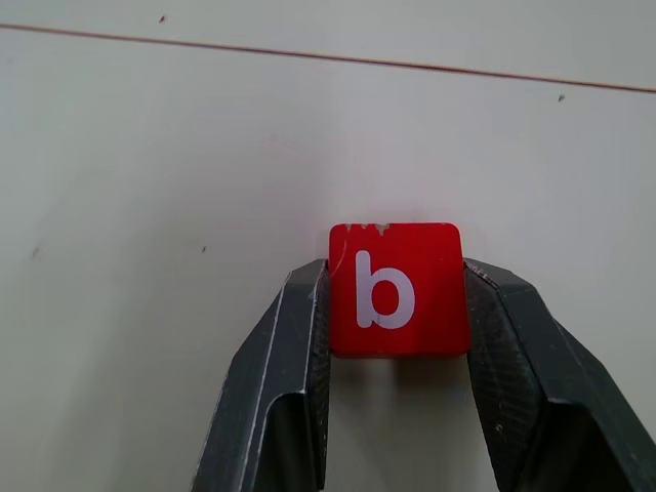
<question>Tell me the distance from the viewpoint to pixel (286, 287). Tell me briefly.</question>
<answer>The depth of pixel (286, 287) is 82 millimetres.</answer>
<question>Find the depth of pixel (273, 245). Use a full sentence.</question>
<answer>As far as I can tell, pixel (273, 245) is 114 millimetres from the camera.</answer>
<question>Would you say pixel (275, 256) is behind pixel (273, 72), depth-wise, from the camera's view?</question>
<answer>No.</answer>
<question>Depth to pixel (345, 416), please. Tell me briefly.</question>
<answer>The camera sees pixel (345, 416) at a depth of 94 millimetres.</answer>
